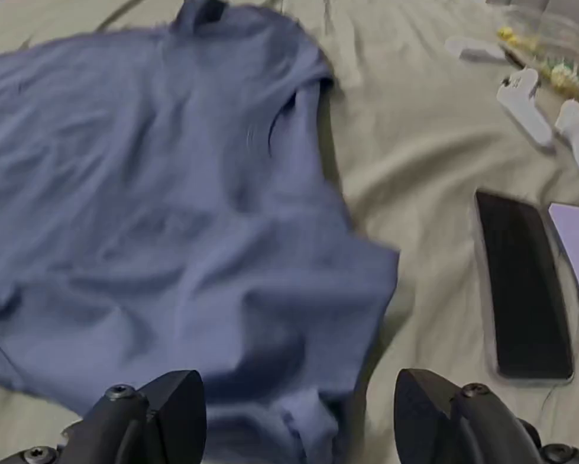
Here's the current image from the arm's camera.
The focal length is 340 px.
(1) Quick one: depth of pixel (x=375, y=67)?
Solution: 383 millimeters
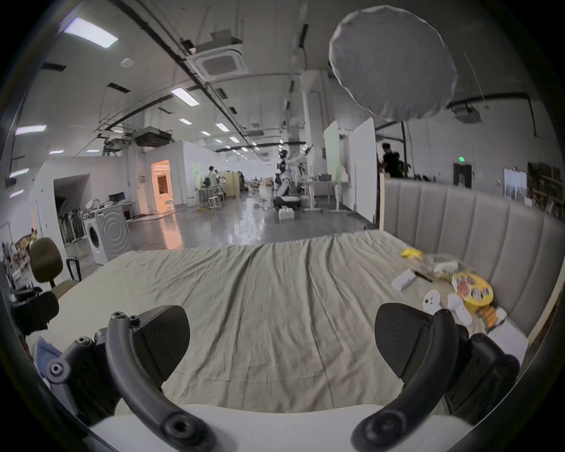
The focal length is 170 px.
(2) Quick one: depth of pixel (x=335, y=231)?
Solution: 2640 millimeters
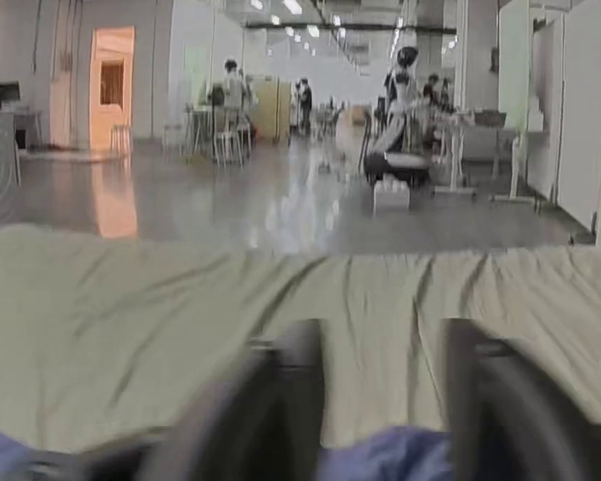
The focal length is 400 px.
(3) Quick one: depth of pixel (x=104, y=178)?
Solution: 4871 millimeters
